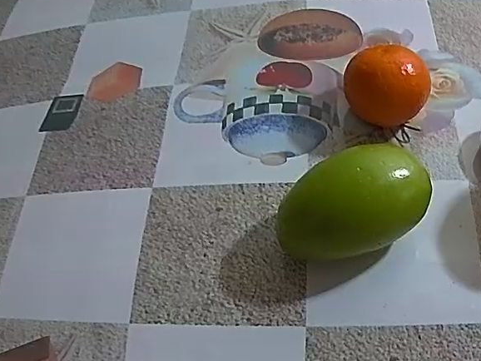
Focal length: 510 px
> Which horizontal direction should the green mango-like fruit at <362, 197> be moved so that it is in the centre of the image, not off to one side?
left
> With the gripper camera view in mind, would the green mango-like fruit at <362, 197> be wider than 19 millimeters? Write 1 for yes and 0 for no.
1
